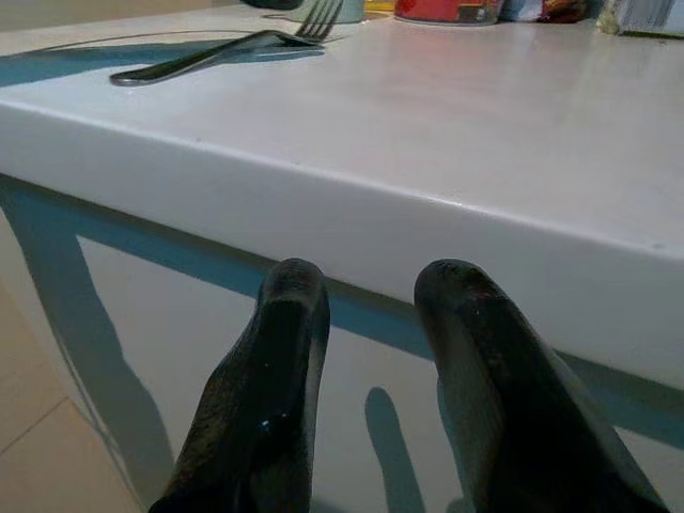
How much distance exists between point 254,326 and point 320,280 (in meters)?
0.034

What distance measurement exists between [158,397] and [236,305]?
0.478 ft

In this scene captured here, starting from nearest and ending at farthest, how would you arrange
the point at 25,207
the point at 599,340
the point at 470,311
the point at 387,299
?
1. the point at 470,311
2. the point at 599,340
3. the point at 387,299
4. the point at 25,207

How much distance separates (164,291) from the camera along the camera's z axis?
0.218 meters

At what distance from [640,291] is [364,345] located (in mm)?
91

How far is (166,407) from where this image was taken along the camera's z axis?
29.5 cm

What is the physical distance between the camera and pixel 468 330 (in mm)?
77

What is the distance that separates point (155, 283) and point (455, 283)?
6.77 inches

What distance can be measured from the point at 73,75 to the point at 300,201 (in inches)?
6.77

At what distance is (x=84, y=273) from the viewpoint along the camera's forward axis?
24.9cm

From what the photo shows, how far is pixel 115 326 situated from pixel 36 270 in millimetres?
68

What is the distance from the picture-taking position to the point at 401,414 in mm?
175

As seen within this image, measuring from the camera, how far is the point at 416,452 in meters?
0.182

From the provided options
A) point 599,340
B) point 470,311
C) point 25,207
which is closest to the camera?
point 470,311

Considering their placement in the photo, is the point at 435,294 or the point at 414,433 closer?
the point at 435,294

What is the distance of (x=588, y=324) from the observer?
108 mm

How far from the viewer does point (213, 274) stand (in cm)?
18.9

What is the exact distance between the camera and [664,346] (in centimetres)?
10.2

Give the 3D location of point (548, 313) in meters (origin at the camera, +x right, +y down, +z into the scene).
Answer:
(0.053, 0.015, 0.110)

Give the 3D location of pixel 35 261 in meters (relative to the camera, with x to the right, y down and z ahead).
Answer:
(-0.194, 0.004, 0.271)

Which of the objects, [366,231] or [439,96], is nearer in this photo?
[366,231]

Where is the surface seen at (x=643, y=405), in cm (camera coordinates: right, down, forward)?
(8.6, 4.3, 12.3)

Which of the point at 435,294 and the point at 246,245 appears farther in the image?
the point at 246,245
